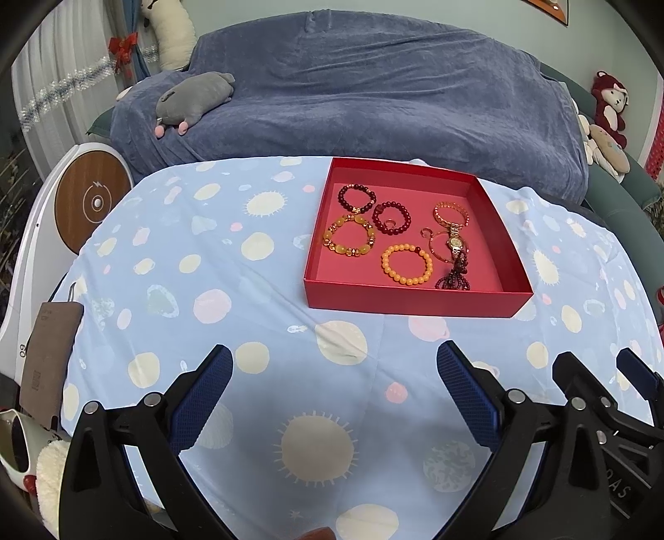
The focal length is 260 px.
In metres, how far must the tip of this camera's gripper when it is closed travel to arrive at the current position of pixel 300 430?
0.118

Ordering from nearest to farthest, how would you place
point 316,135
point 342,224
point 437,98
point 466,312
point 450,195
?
1. point 466,312
2. point 342,224
3. point 450,195
4. point 316,135
5. point 437,98

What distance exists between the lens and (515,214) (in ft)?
1.206

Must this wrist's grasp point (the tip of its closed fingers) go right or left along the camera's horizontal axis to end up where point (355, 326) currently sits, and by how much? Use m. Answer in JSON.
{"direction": "right", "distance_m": 0.022}

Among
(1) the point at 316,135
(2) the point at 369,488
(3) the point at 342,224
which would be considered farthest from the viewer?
(1) the point at 316,135

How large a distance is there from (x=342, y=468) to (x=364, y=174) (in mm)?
391

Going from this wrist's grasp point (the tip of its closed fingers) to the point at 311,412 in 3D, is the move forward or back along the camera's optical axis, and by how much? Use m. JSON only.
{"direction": "forward", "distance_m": 0.065}

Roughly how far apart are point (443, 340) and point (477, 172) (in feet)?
2.775

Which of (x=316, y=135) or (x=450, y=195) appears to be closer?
(x=450, y=195)

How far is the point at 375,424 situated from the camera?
0.616 ft

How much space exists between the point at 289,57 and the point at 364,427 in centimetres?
145.7

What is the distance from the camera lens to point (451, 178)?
1.216 feet

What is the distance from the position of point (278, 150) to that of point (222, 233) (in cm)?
62.0

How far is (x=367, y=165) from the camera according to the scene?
0.379 metres

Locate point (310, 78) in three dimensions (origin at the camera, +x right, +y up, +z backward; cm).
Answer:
(-10.5, 91.2, -96.8)

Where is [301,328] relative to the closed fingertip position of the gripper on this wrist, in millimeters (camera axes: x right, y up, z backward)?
(-31, -23, -118)

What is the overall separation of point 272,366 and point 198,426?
16.1 centimetres

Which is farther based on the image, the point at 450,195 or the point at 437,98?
the point at 437,98

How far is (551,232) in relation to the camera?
347 mm

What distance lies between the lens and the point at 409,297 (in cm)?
22.9

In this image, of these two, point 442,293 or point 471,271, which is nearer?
point 442,293

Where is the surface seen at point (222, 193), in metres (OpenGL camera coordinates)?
(-0.194, 0.135, -0.408)

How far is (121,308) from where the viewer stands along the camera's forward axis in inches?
10.09

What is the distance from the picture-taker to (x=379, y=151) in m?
0.815

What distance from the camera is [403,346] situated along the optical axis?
0.768 feet

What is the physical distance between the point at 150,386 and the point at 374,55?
139.2cm

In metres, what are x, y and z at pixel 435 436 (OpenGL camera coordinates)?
(0.090, -0.146, -0.176)
